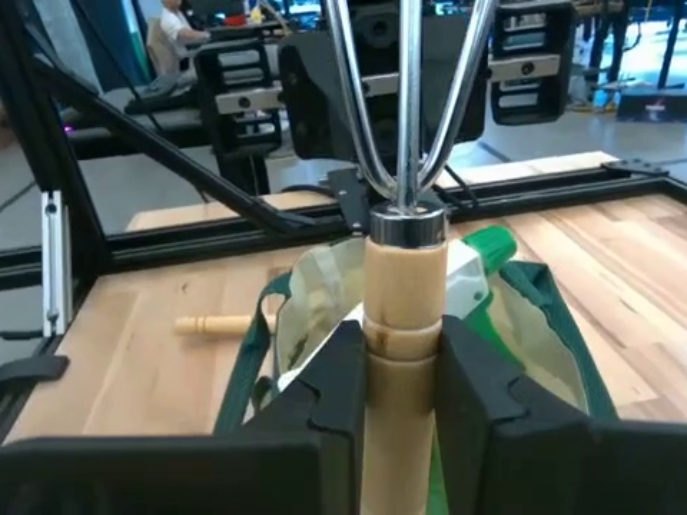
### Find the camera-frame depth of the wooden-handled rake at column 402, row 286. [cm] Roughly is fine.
around 9 centimetres

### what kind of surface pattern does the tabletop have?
wood grain in planks

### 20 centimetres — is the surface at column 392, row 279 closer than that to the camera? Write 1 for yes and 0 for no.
1

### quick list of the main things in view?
metal-pronged tool, fabric bag, green and white sprayer, wooden handle, table, black frame

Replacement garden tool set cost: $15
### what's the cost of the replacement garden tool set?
$15

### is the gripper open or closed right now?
closed on a handle

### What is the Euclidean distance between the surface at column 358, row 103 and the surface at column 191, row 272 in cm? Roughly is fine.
around 48 centimetres

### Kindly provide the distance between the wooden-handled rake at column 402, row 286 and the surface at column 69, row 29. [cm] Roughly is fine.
around 453 centimetres

